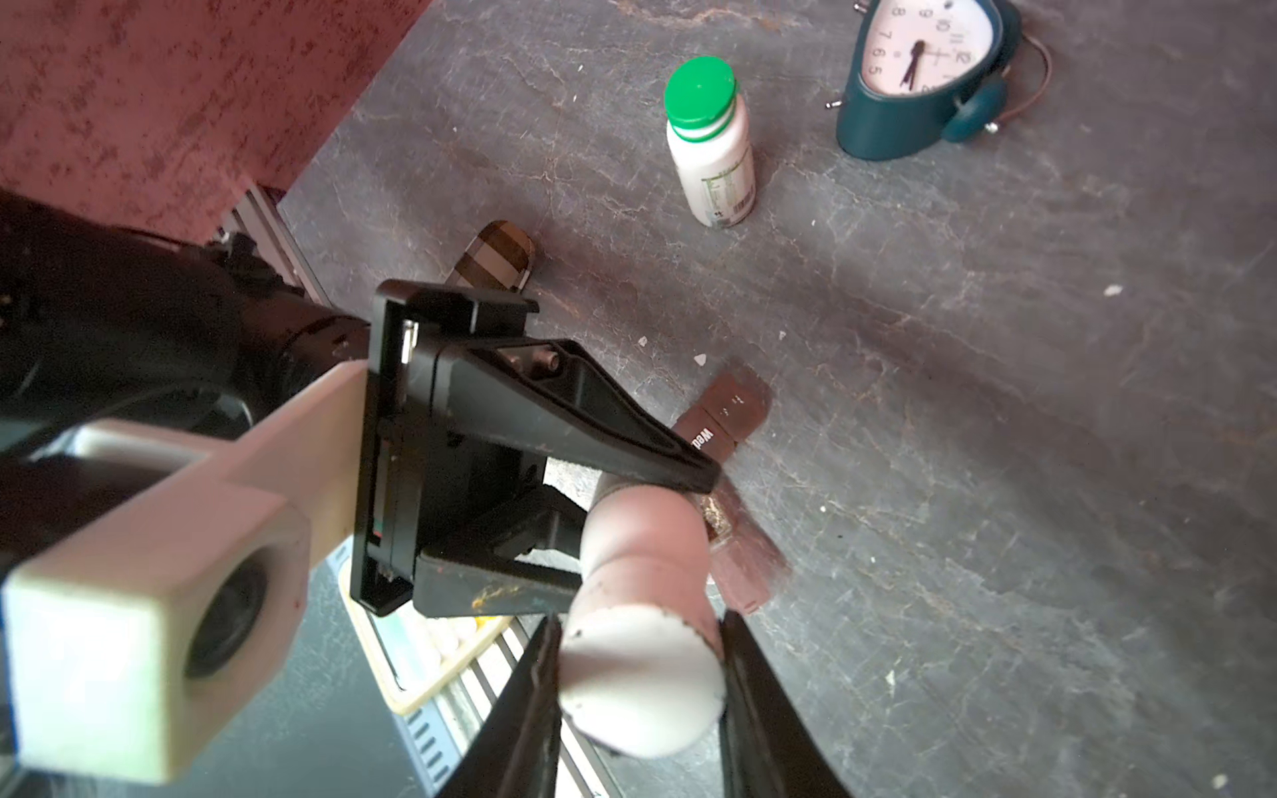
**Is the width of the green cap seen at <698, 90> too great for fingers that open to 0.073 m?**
No

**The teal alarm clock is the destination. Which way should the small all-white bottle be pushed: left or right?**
Right

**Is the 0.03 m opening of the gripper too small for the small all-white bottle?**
Yes

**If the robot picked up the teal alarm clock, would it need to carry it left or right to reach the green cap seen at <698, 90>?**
Left

